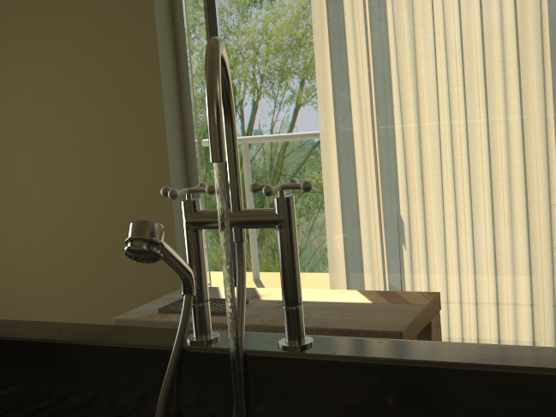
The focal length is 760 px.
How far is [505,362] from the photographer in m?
1.00

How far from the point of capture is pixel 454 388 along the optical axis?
1.02m

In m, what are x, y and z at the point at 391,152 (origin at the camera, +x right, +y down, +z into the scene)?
(0.49, -0.24, 3.27)

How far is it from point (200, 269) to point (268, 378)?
0.66ft

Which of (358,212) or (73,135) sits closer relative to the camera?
(358,212)

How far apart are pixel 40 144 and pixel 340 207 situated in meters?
1.77

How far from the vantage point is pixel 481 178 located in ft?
10.2

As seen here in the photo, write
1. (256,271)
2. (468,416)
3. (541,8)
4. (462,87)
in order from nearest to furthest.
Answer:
1. (468,416)
2. (541,8)
3. (462,87)
4. (256,271)

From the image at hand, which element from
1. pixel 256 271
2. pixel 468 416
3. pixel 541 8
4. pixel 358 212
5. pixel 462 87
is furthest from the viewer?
pixel 256 271

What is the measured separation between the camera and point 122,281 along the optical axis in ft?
13.2

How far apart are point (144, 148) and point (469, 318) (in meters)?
1.79

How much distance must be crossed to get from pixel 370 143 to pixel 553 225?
832 millimetres

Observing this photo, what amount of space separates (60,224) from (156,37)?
1.18 metres

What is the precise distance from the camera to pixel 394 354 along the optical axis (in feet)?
3.52

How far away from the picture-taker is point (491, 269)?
316 centimetres

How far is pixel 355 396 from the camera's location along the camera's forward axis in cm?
108

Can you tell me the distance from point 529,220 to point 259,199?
1.35m

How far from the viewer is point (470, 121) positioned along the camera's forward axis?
3.09 meters

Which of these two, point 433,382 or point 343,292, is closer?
point 433,382

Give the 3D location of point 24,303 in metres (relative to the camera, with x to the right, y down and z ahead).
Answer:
(-1.43, 0.54, 4.35)

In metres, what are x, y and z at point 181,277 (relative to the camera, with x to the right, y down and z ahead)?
(-0.15, 0.10, 1.17)

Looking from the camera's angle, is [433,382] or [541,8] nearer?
[433,382]

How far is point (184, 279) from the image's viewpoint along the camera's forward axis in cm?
117
